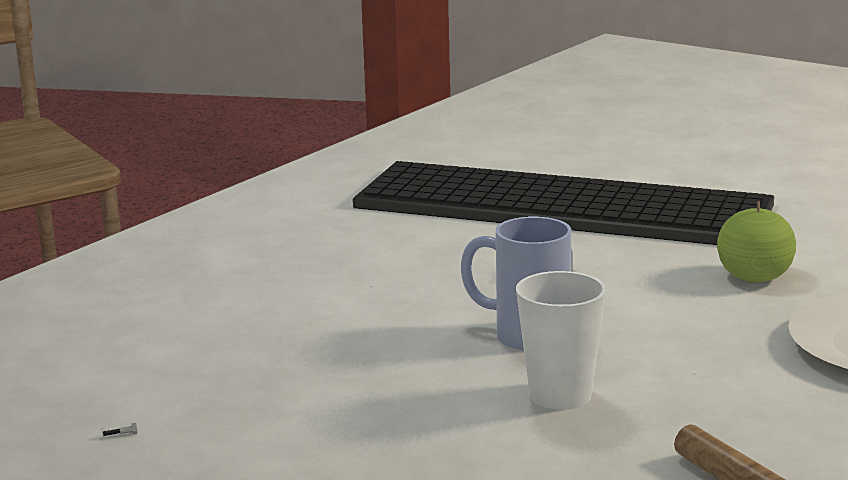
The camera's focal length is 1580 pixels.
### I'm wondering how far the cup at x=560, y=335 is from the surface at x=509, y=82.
3.2 ft

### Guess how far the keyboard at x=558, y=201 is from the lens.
5.5 ft

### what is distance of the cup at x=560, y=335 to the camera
4.1 ft

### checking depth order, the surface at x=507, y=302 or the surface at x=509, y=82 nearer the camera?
The surface at x=507, y=302

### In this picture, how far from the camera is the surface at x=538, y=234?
4.6 ft

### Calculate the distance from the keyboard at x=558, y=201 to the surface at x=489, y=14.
9.4 ft

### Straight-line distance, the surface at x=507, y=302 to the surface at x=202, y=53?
11.5 ft

